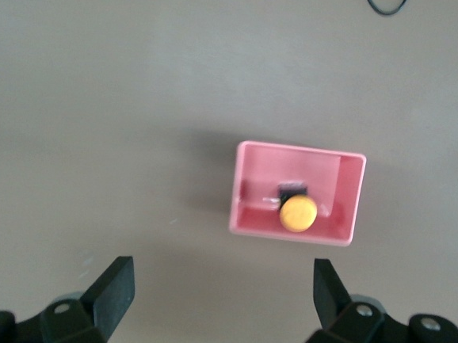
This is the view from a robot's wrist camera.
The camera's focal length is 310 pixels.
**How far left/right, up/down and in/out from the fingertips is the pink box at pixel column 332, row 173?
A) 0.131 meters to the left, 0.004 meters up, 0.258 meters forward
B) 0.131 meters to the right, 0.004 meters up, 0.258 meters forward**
B) 0.131 meters to the right, 0.004 meters up, 0.258 meters forward

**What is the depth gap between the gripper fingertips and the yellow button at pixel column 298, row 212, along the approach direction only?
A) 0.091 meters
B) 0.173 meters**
B) 0.173 meters

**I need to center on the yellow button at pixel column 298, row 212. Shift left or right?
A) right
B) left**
A) right

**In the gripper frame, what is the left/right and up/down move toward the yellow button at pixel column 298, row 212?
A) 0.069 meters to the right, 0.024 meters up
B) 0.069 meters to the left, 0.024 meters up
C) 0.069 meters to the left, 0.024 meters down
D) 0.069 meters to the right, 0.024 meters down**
D) 0.069 meters to the right, 0.024 meters down

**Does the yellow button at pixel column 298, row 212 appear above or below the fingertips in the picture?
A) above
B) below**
A) above

